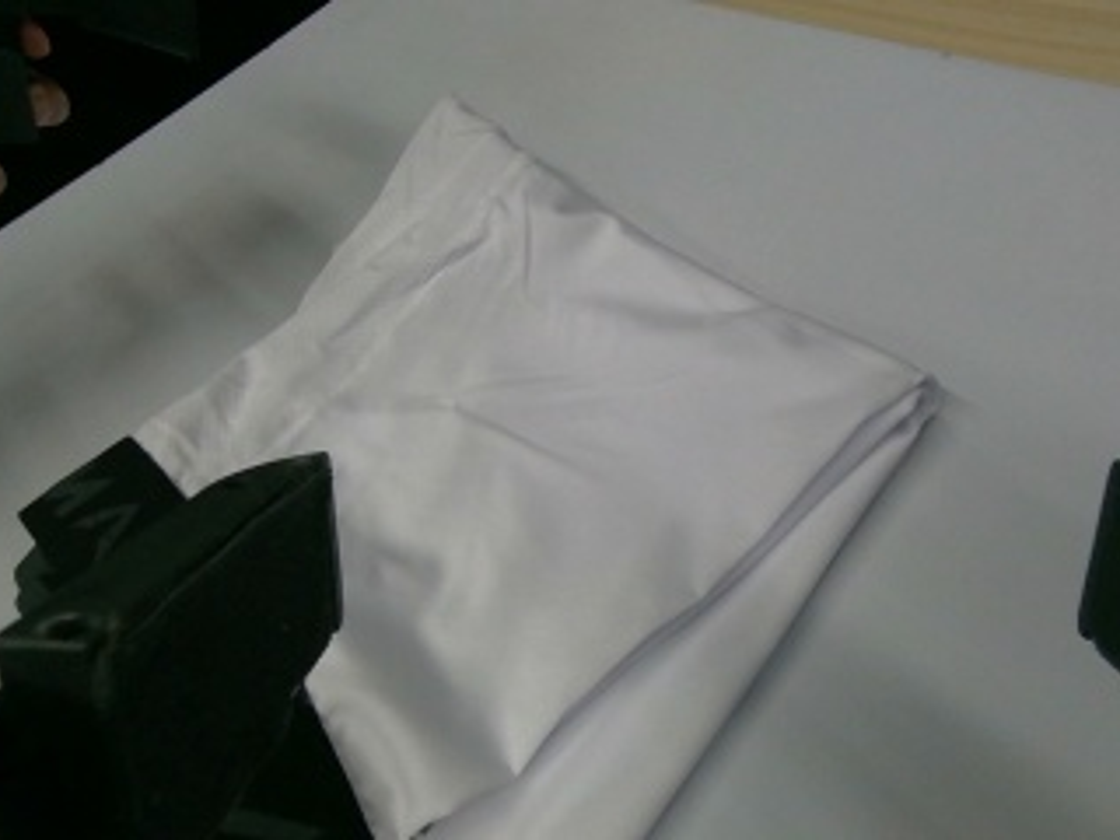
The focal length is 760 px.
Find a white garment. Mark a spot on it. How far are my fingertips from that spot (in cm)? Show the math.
Where the fingertips would meet: pixel (692, 464), depth ≈ 11.2 cm
White garment: pixel (614, 442), depth ≈ 22.5 cm
Forward = object depth − fingertip depth = 22.5 − 11.2 = 11.3 cm
Right of the fingertips ≈ -1.4 cm
Down from the fingertips ≈ 0.0 cm
Straight-line distance = √(forward² + right² + down²) = √(11.3² + (-1.4)² + 0.0²) = 11.4 cm
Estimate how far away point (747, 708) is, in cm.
17.4
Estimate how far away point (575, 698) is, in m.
0.186
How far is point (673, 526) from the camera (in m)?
0.203
